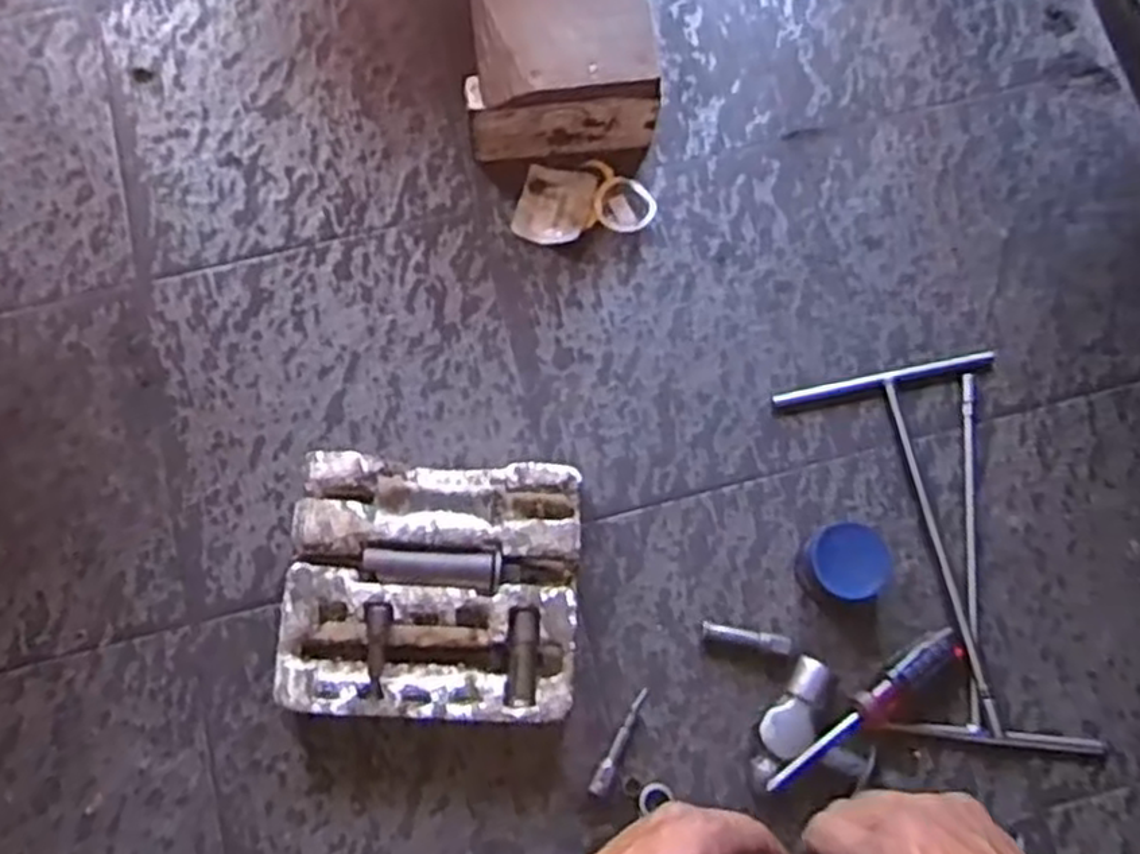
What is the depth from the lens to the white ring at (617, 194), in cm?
81.5
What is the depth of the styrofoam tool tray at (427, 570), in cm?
70.2
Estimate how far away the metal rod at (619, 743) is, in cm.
69.3
